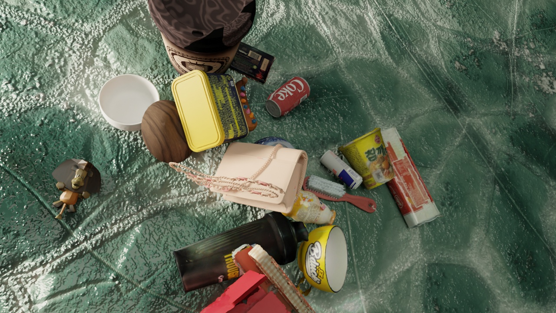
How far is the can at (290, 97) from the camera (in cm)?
85.4
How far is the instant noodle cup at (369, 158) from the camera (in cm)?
84.2
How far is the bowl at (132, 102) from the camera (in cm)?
73.6
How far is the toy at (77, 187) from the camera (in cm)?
65.1
